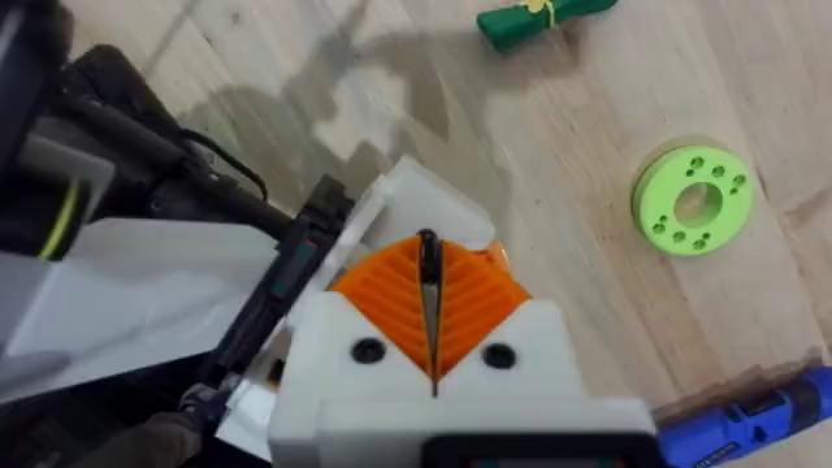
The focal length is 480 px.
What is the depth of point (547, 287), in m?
0.420
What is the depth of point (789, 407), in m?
0.422
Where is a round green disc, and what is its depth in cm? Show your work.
Position in the image: (694, 169)
Edges: (632, 200), (752, 200)
Span in pixels = 752 - 632 = 120 px
Physical span ~ 9.1 cm
Depth = focal length * physical span / span in pixels = 480 * 9.1 / 120 = 36.4 cm
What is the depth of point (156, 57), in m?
0.357
